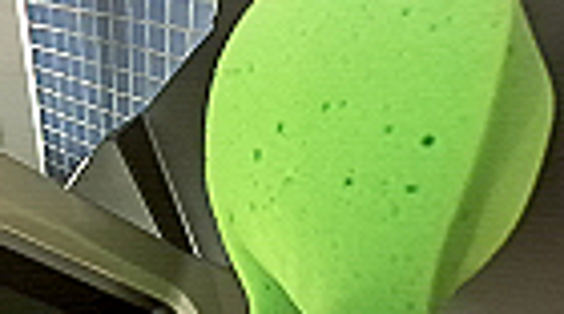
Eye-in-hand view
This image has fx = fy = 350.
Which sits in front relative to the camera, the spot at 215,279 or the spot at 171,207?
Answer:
The spot at 215,279
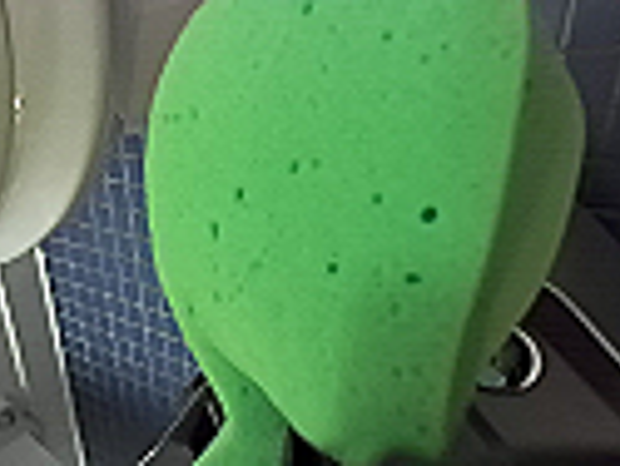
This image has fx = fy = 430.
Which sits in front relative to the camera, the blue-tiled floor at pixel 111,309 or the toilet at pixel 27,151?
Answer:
The toilet
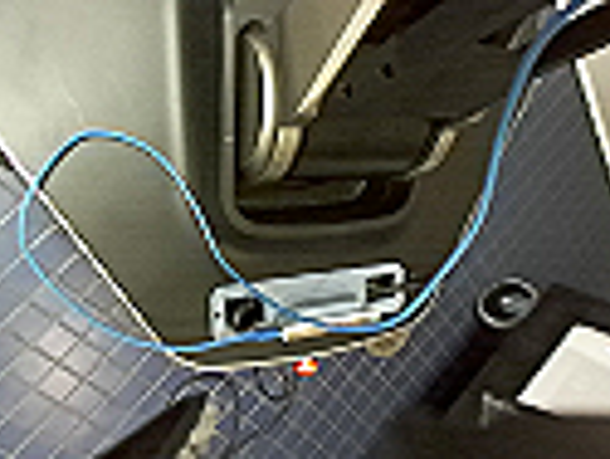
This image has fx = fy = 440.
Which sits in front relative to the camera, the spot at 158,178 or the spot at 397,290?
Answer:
The spot at 158,178
